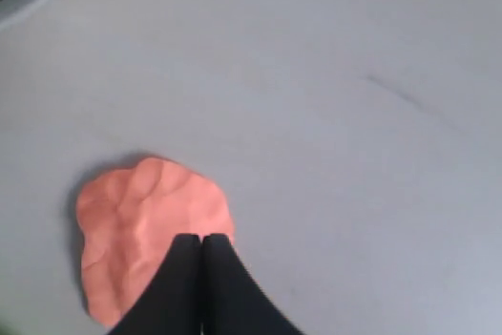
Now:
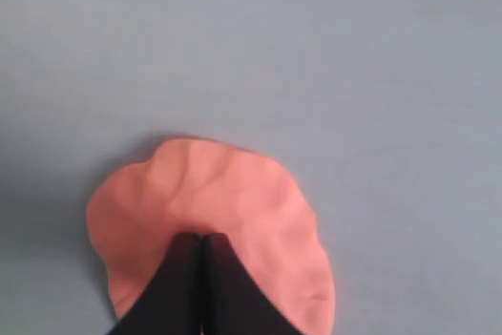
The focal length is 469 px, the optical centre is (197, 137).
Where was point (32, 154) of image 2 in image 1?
[42, 148]
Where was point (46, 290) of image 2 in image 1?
[28, 252]
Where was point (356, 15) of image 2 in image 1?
[280, 102]
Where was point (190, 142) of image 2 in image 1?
[163, 161]
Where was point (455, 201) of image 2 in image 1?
[319, 228]
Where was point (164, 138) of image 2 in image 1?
[143, 155]
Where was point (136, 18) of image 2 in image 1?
[141, 71]
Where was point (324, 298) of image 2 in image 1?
hidden
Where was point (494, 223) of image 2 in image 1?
[339, 246]
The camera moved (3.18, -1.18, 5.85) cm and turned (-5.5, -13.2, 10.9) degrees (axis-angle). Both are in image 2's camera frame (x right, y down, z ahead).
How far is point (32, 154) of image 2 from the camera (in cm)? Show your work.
In image 1: (42, 148)
Lens distortion: small
Corrected for the turn = (42, 148) rotated by (5.5, 13.2, -10.9) degrees = (155, 121)
Shift in x = 155 - 32 = 123 px
Pixels from centre = 155 - 197 = -42 px
Depth = (focal length × move right - pixels from centre × move ahead) / shift = (469 × 3.18 - (-42) × 5.85) / 123 = (1491.42 - (-245.7)) / 123 = 1737.12 / 123 = 14.1 cm
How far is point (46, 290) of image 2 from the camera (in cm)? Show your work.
In image 1: (28, 252)
Lens distortion: small
Corrected for the turn = (28, 252) rotated by (5.5, 13.2, -10.9) degrees = (163, 219)
Shift in x = 163 - 46 = 117 px
Pixels from centre = 163 - 197 = -34 px
Depth = (focal length × move right - pixels from centre × move ahead) / shift = (469 × 3.18 - (-34) × 5.85) / 117 = (1491.42 - (-198.9)) / 117 = 1690.32 / 117 = 14.4 cm
